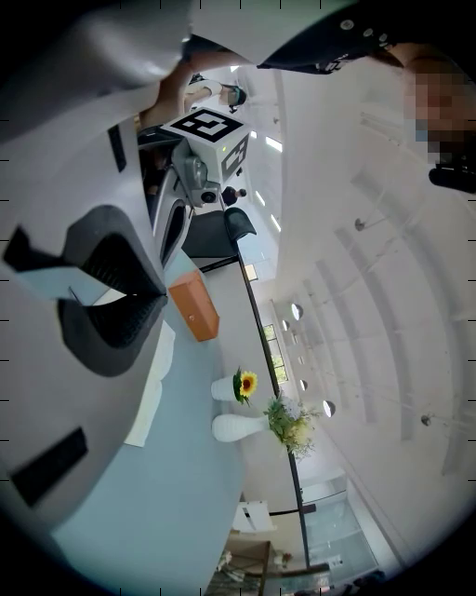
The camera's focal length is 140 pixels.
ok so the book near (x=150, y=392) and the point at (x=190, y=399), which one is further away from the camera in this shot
the point at (x=190, y=399)

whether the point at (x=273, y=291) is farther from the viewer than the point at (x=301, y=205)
yes

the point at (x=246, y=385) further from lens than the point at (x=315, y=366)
no

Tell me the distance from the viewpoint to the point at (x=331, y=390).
3.84 m

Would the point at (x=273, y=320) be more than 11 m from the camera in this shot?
no

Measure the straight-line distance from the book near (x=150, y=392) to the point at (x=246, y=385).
0.37 m

